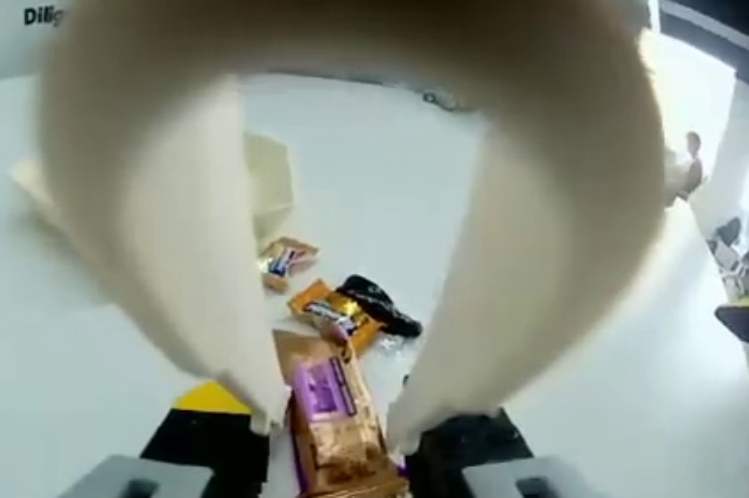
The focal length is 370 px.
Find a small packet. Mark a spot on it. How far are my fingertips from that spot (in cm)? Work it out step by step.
Where the fingertips would meet: pixel (326, 357), depth ≈ 12.4 cm
Small packet: pixel (339, 319), depth ≈ 16.6 cm
Forward = object depth − fingertip depth = 16.6 − 12.4 = 4.2 cm
Right of the fingertips ≈ 0.5 cm
Down from the fingertips ≈ -0.2 cm
Straight-line distance = √(forward² + right² + down²) = √(4.2² + 0.5² + (-0.2)²) = 4.2 cm
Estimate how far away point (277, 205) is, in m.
0.216
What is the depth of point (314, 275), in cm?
20.8
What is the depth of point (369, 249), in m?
0.247
